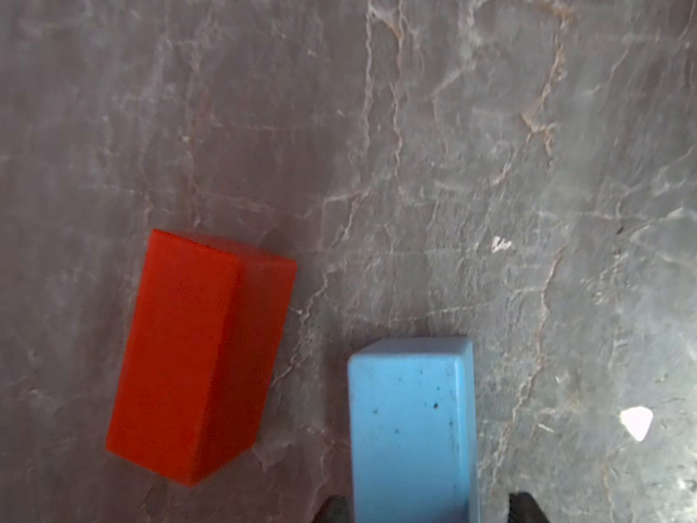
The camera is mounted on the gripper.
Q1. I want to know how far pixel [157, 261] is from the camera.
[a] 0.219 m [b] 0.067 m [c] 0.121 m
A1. c

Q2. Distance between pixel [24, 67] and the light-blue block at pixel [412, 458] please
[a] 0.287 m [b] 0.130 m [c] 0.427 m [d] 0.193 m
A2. d

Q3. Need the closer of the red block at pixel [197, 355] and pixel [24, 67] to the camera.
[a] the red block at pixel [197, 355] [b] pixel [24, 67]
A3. a

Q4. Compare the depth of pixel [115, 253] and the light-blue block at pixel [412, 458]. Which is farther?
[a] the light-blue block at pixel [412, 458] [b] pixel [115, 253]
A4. b

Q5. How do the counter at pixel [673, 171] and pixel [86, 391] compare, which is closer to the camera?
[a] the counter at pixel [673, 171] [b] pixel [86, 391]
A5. a

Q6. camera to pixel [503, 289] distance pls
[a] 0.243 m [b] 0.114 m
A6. b

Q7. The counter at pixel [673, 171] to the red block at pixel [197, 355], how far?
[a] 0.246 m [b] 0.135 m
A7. b

